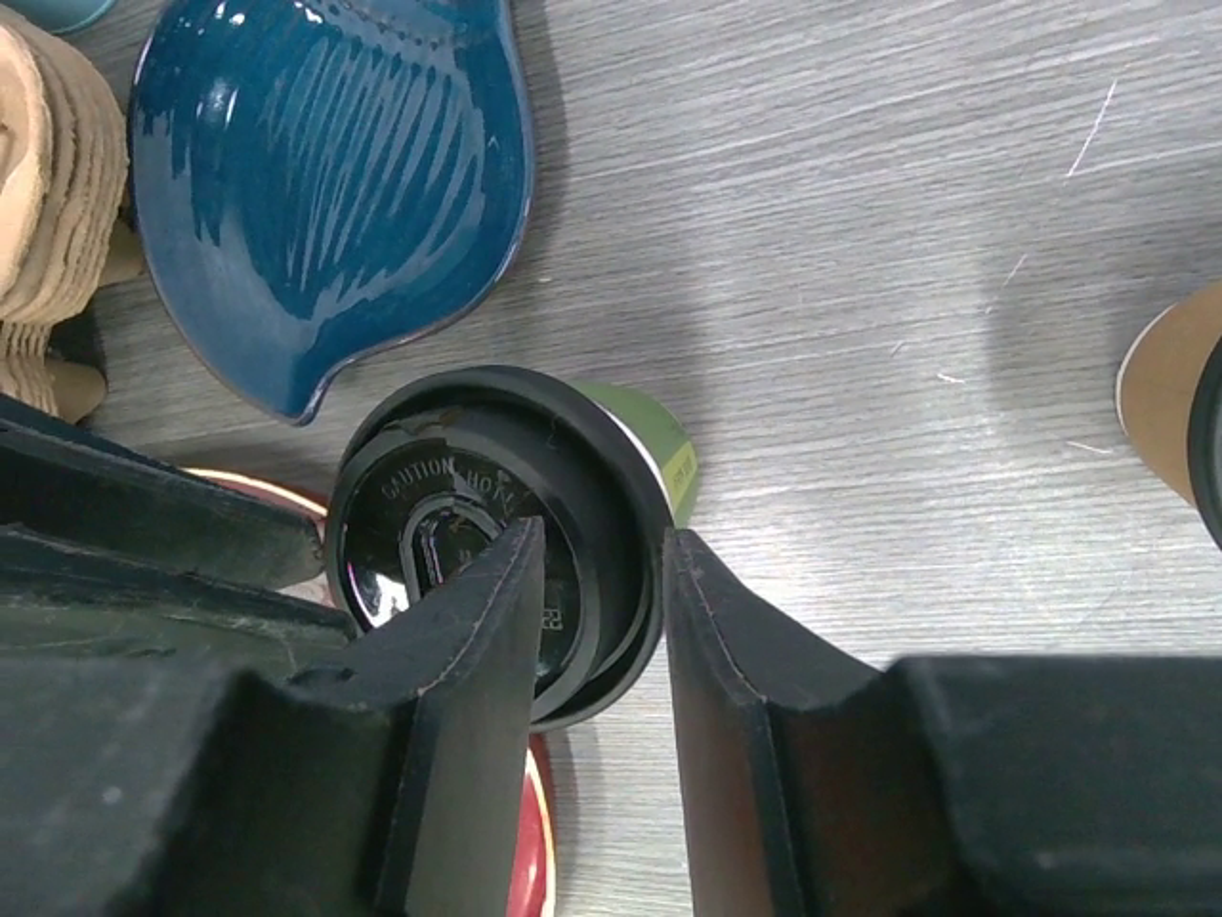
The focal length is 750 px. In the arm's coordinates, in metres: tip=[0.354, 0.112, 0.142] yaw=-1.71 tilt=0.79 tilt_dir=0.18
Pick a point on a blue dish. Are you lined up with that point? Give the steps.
Blue dish: at (333, 153)
Where the gripper would land if lowered straight down: (600, 547)
Error right in the picture ≈ -0.140 m
Error up in the picture ≈ 0.112 m
Picture right, in the arm's axes = (cos(yaw), sin(yaw)) = (cos(-1.71), sin(-1.71)) = (-0.139, -0.990)
Picture up, in the arm's axes = (-sin(yaw), cos(yaw)) = (0.990, -0.139)
Move = error right × picture right + error up × picture up = -0.140 × (-0.139, -0.990) + 0.112 × (0.990, -0.139) = (0.130, 0.123) m
New position = tip + move = (0.354, 0.112) + (0.130, 0.123) = (0.484, 0.235) m
Distance to move = √(0.130² + 0.123²) = 0.179 m
Lined up (within 0.02 m)? 0.179 ≥ 0.02, so no
